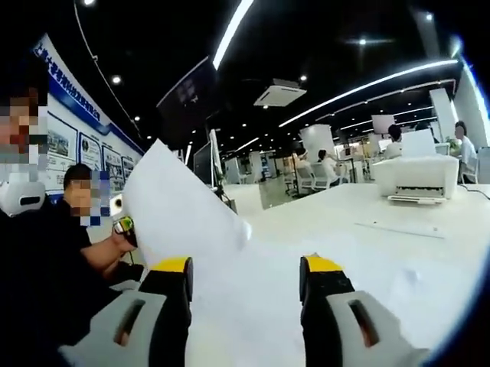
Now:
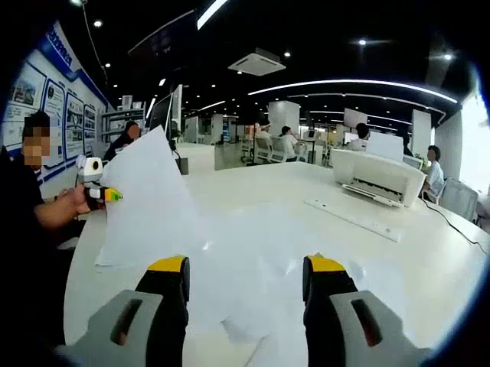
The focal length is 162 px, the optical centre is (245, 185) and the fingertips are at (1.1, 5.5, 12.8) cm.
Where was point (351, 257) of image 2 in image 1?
[405, 266]
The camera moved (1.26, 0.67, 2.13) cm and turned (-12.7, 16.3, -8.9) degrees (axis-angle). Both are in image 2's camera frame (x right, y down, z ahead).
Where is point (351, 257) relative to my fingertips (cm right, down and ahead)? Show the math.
Match in image 1: (405, 266)
Lens distortion: too large to triangulate
Estimated depth ≈ 20.8 cm
Right of the camera ≈ 17.6 cm
Down from the camera ≈ 12.0 cm
Offset = (right, down, depth) − fingertips = (17.6, 12.0, 20.8) − (1.1, 5.5, 12.8) = (16.5, 6.5, 8.0) cm
Is that point where the fingertips would close? no
